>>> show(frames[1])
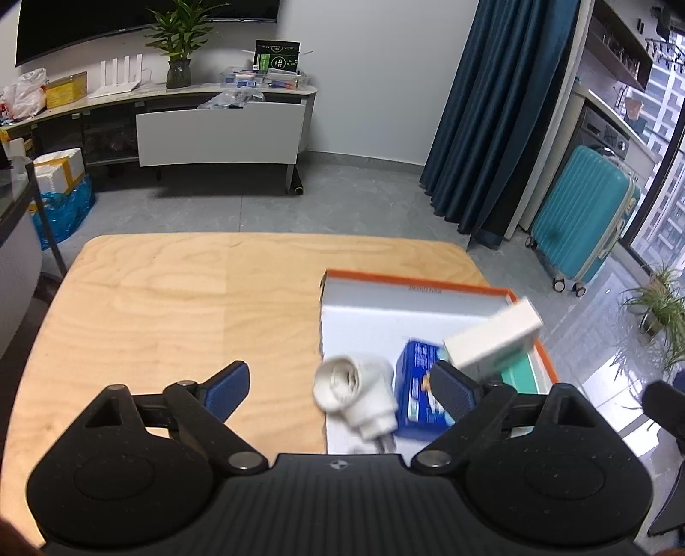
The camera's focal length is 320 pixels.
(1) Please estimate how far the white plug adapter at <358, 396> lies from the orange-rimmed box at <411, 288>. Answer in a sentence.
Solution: distance from the white plug adapter at <358, 396> to the orange-rimmed box at <411, 288> is roughly 5.6 in
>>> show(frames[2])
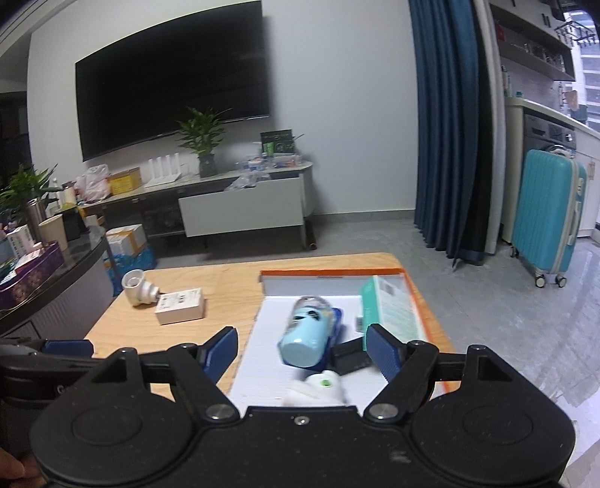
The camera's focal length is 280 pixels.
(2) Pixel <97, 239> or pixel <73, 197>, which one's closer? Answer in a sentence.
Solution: In the comparison between pixel <73, 197> and pixel <97, 239>, the closer to the camera is pixel <97, 239>.
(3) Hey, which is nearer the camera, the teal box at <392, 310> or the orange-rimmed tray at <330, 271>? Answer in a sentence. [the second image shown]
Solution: For the teal box at <392, 310> versus the orange-rimmed tray at <330, 271>, closer to the camera is the teal box.
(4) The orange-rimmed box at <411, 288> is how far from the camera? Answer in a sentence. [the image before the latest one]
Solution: Along the camera's viewing axis, the orange-rimmed box at <411, 288> is 12.2 in out.
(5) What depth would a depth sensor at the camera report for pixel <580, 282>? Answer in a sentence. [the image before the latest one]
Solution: Pixel <580, 282> is at a depth of 44.1 in.
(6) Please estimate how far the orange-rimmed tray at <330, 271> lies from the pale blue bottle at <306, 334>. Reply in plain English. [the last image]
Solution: Straight-line distance, the orange-rimmed tray at <330, 271> to the pale blue bottle at <306, 334>: 6.5 in.
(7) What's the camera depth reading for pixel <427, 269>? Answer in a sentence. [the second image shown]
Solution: The distance from the camera to pixel <427, 269> is 45.6 in.
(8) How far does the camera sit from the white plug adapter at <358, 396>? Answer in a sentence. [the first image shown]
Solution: The distance from the camera to the white plug adapter at <358, 396> comes out to 7.9 in.
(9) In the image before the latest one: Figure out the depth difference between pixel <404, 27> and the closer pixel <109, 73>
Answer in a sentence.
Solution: Depth-wise, pixel <404, 27> exceeds pixel <109, 73> by 8.5 in.
